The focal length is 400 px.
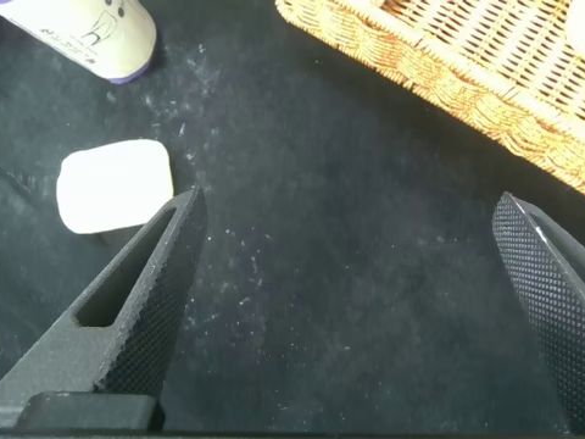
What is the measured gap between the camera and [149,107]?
1.055 feet

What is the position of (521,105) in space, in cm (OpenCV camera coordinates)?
(12.0, -6.0, 19.8)

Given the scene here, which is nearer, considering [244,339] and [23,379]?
[23,379]

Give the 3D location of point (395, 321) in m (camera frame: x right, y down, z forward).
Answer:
(0.070, 0.069, 0.264)

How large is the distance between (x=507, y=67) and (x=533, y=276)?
21.7cm

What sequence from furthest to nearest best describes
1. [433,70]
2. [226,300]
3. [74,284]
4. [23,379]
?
[74,284] → [226,300] → [433,70] → [23,379]

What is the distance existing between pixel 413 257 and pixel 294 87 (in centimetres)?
15.2

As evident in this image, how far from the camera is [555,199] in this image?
248 millimetres

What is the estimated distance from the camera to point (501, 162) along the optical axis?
10.16 inches

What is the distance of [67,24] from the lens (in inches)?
10.02

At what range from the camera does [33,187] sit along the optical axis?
336mm

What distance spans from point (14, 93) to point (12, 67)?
0.023m

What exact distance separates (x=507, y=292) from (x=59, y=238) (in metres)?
0.337

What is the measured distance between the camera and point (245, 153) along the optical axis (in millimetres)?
300

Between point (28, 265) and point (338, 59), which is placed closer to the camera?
point (338, 59)

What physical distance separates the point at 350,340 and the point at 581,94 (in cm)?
22.5

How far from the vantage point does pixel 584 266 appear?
86 mm

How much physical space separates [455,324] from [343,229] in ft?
0.324

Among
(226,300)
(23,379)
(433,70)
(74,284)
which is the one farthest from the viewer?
(74,284)

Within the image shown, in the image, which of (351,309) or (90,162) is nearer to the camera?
(351,309)

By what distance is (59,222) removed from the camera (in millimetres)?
327

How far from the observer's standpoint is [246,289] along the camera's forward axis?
0.290 metres

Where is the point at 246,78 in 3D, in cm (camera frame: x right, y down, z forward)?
(-3.4, -10.7, 30.6)
